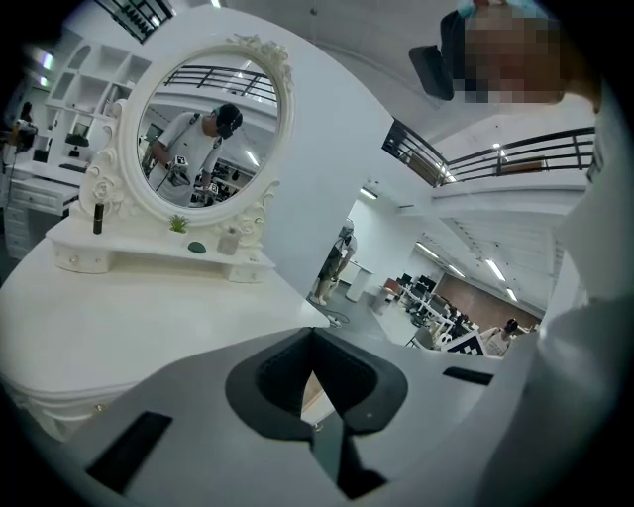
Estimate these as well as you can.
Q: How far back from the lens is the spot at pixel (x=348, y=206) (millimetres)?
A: Around 896 millimetres
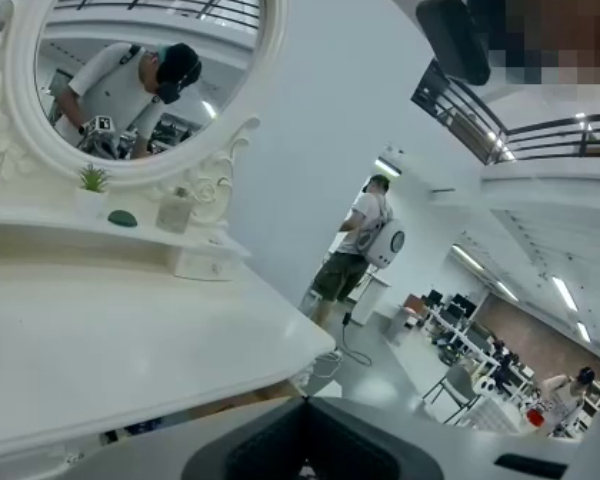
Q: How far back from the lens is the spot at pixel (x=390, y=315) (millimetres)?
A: Around 3566 millimetres
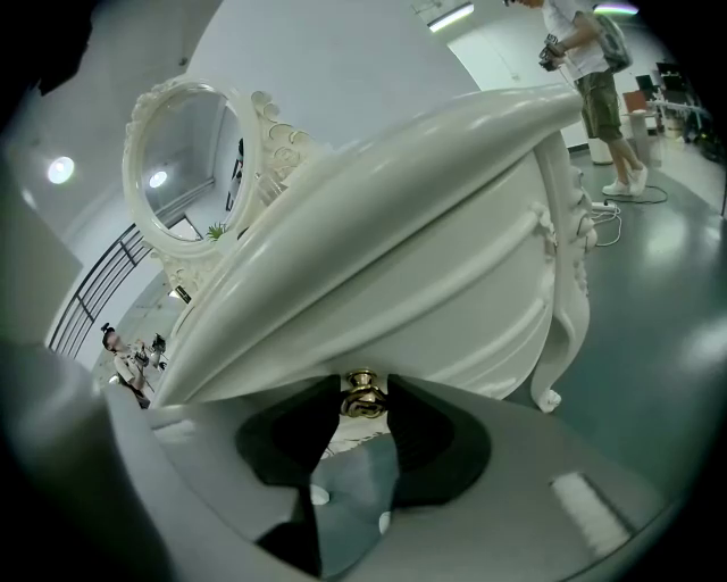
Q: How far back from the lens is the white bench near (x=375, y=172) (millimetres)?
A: Around 40 millimetres
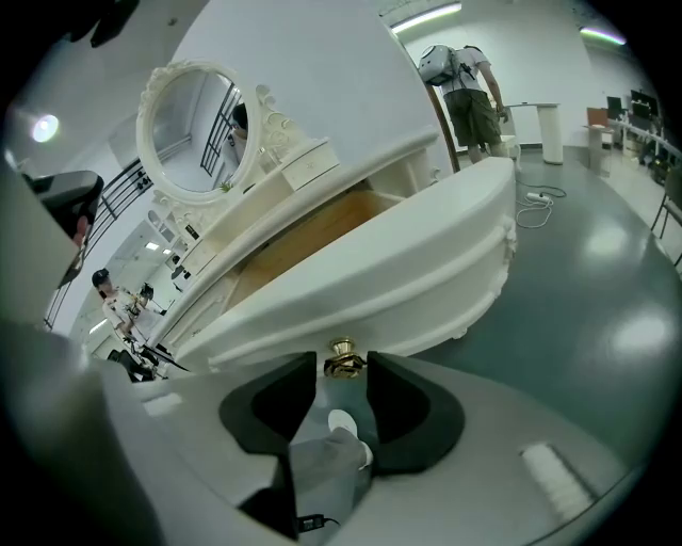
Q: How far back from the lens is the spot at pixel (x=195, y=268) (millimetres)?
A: Around 507 millimetres
